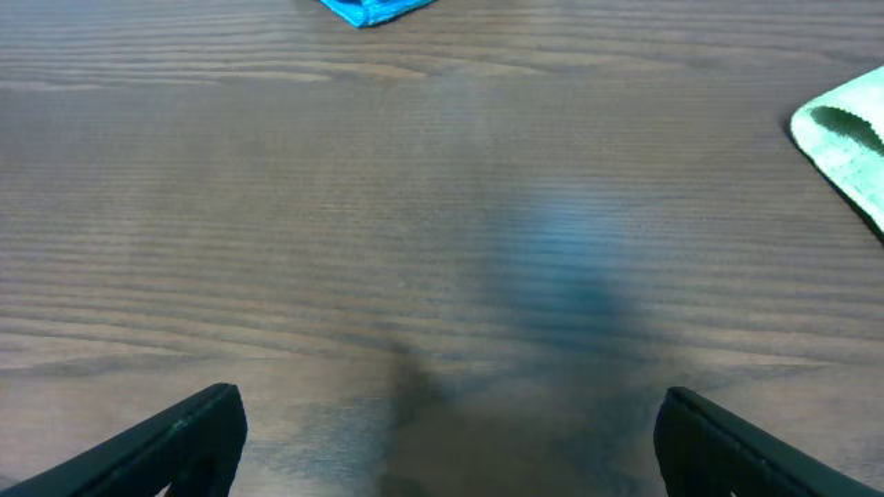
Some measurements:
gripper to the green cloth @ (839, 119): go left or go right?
right
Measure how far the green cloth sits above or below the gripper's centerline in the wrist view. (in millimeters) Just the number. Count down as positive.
-32
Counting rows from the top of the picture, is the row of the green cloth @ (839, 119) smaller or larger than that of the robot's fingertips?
smaller
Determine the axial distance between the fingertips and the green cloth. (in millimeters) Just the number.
160
